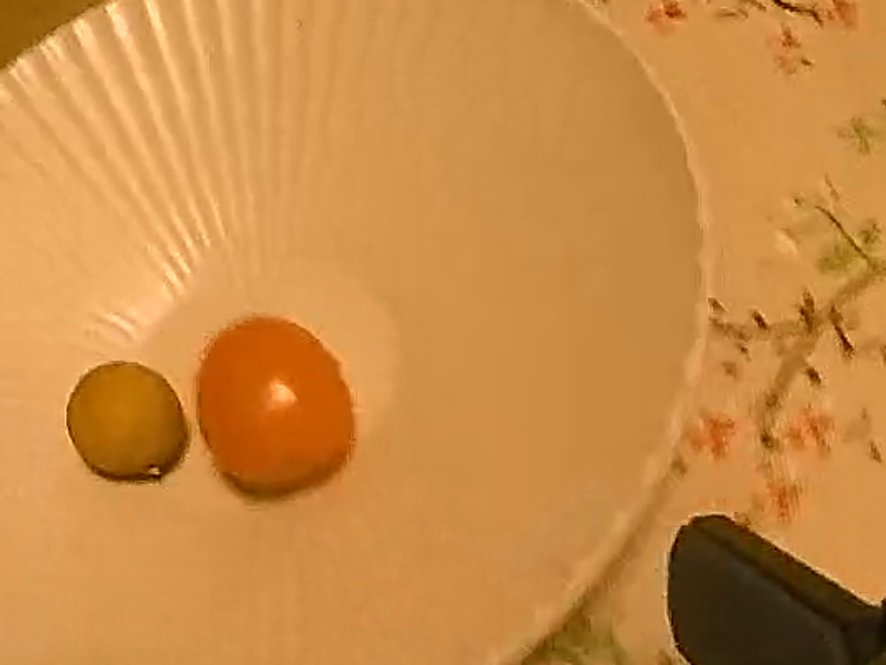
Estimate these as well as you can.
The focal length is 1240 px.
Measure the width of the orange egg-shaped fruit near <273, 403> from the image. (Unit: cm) 3.1
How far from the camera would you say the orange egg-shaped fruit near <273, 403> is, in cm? 24.4
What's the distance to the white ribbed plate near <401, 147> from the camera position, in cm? 28.4
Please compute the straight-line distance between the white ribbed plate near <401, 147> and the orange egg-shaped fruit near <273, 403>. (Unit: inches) 2.9
